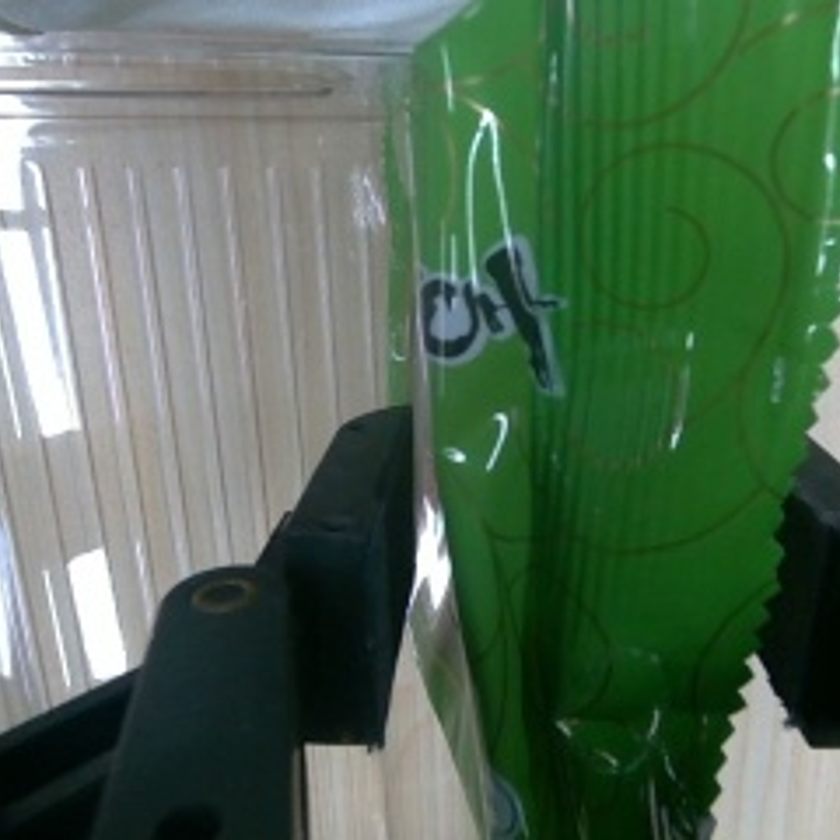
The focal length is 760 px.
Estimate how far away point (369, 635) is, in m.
0.073
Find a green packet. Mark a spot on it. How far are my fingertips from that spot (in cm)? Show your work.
Where the fingertips would meet: pixel (555, 463), depth ≈ 11.2 cm
Green packet: pixel (635, 166), depth ≈ 4.7 cm
Forward = object depth - fingertip depth = 4.7 - 11.2 = -6.5 cm
Right of the fingertips ≈ 0.0 cm
Down from the fingertips ≈ -2.2 cm
Distance = √(forward² + right² + down²) = √((-6.5)² + 0.0² + (-2.2)²) = 6.9 cm
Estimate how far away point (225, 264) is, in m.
0.184
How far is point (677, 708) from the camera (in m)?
0.055
